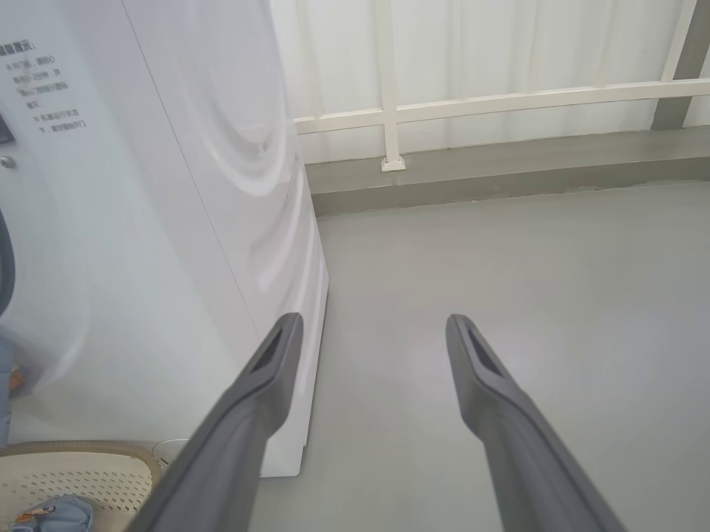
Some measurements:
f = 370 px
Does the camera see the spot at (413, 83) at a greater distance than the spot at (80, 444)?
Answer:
Yes
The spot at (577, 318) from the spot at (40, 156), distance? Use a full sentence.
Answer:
The estimated distance from the spot at (40, 156) to the spot at (577, 318) is 0.744m.
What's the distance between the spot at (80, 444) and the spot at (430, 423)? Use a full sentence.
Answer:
A straight line from the spot at (80, 444) to the spot at (430, 423) would be 0.443m long.
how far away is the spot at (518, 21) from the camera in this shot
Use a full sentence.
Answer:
Relative to the camera, the spot at (518, 21) sits at a depth of 0.985m.
